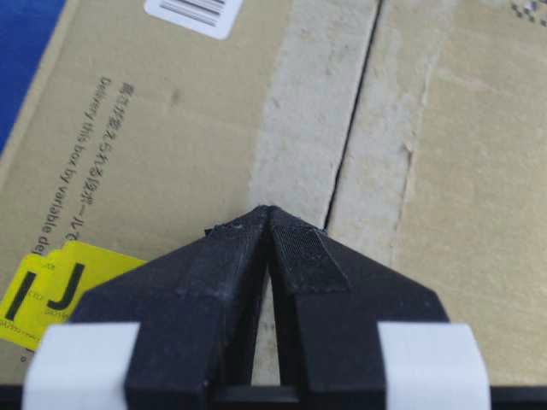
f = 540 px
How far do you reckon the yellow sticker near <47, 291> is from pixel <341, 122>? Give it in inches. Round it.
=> 5 inches
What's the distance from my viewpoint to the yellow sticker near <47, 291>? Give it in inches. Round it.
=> 7 inches
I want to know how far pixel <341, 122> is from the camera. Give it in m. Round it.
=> 0.20 meters
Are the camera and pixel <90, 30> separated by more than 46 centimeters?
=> no
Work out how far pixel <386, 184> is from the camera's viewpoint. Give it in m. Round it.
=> 0.20 meters
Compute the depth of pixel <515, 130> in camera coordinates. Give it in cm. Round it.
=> 22 centimeters
